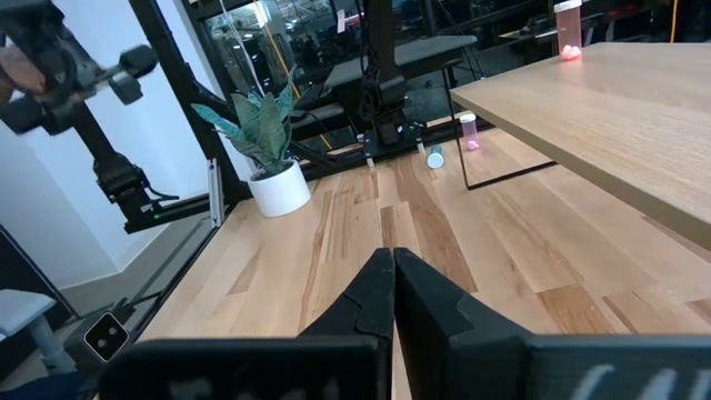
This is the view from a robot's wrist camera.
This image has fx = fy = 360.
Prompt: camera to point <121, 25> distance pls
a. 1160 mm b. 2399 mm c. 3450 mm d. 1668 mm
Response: b

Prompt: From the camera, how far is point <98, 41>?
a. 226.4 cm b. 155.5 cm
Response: a

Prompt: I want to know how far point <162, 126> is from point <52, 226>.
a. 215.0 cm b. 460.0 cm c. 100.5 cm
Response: c

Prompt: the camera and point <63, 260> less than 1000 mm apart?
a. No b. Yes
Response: a

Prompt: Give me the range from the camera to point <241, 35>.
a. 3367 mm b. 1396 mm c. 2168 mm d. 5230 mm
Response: a

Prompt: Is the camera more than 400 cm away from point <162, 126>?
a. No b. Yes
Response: a

